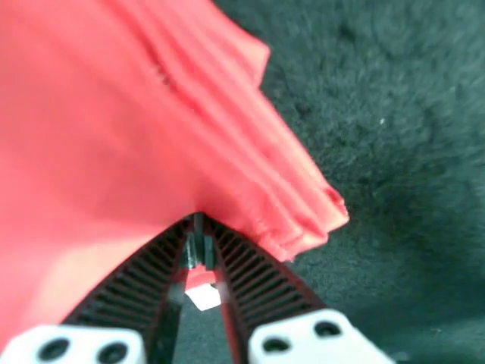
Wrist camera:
What's the depth of the spot at pixel column 137, row 265 in this frame?
9.5 centimetres
How far from the camera would you say the spot at pixel column 102, row 308 is?
7.8 centimetres
need distance the spot at pixel column 137, row 265 to the spot at pixel column 102, row 308
1.8 centimetres
